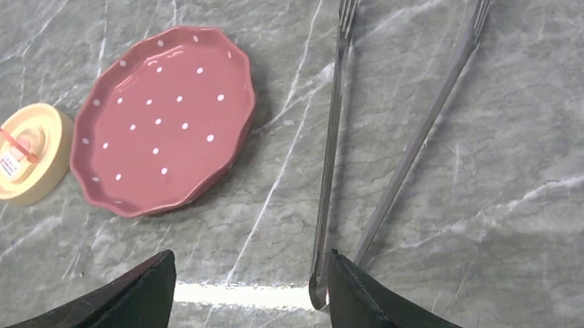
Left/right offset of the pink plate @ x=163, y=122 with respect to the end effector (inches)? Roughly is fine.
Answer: 4 in left
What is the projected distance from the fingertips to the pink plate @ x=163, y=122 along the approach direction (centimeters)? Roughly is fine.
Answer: roughly 22 cm
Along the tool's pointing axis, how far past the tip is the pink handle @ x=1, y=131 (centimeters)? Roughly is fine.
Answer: roughly 26 cm
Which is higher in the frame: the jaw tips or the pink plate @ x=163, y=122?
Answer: the pink plate @ x=163, y=122
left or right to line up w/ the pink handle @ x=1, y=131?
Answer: left
